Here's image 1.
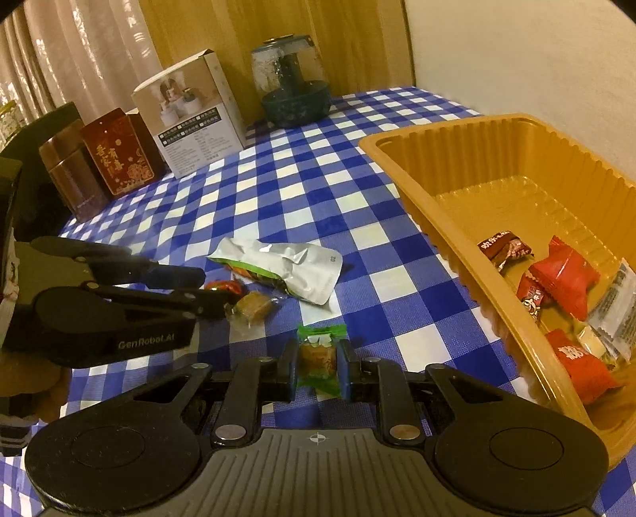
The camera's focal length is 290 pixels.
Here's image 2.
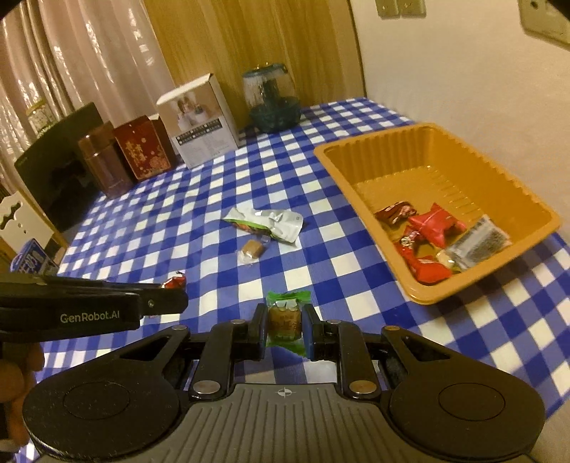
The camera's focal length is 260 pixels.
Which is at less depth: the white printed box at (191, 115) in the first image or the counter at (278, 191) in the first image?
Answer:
The counter.
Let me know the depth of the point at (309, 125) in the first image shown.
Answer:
About 0.461 meters from the camera.
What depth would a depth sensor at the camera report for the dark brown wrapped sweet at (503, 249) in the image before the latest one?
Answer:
Approximately 0.180 meters.
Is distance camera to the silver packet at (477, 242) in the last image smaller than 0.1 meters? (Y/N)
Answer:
N.
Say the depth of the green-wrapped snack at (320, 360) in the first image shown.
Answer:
I'd estimate 0.137 meters.
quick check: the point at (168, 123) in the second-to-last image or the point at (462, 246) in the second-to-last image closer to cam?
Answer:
The nearer one is the point at (462, 246) in the second-to-last image.
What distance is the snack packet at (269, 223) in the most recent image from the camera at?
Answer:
Maybe 0.338 meters.
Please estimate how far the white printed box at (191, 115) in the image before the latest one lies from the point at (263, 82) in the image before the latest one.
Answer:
Close to 0.128 meters.
